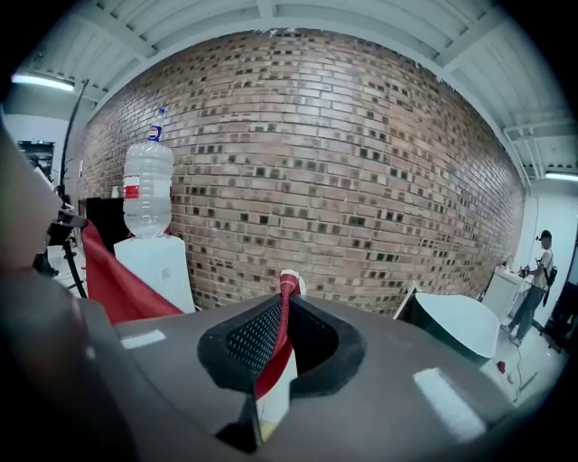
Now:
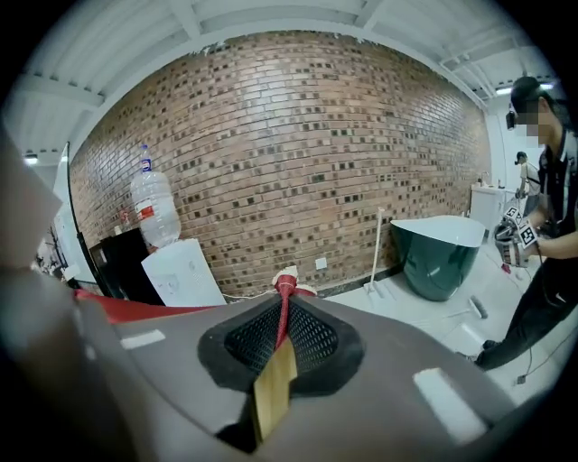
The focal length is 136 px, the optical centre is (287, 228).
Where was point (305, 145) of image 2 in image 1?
[356, 175]
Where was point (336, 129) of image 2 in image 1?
[397, 168]
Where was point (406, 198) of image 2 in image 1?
[438, 271]
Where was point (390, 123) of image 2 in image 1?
[451, 181]
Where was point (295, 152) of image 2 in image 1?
[341, 179]
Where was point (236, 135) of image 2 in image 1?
[274, 133]
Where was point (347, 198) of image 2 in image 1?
[380, 256]
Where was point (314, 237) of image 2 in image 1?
[324, 288]
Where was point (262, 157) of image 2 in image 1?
[297, 171]
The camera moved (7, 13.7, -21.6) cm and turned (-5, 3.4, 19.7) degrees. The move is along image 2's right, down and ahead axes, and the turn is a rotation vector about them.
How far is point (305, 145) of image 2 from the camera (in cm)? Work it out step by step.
Same point in image 1: (356, 175)
Lens distortion: too large to triangulate
Depth by eye ~ 83.3 cm
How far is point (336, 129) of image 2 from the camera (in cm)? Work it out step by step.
Same point in image 1: (397, 168)
Lens distortion: too large to triangulate
Depth by eye ~ 80.8 cm
